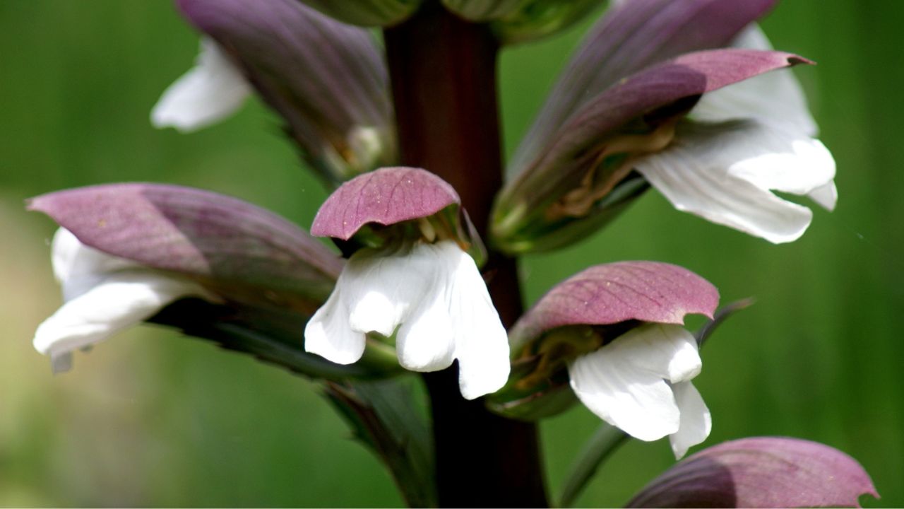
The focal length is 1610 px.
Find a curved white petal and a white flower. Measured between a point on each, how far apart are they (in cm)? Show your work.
Curved white petal: pixel (417, 313), depth ≈ 20.6 cm
White flower: pixel (746, 157), depth ≈ 22.4 cm
Gap across the image ≈ 5.0 cm
Depth gap = 22.4 - 20.6 = 1.8 cm
Straight-line distance = sqrt(gap across the image^2 + depth gap^2) = sqrt(5.0^2 + 1.8^2) = 5.3 cm
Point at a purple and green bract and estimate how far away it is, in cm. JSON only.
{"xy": [196, 235], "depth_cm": 23.4}
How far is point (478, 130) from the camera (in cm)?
24.6
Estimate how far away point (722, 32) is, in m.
0.248
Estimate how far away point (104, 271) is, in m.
0.238
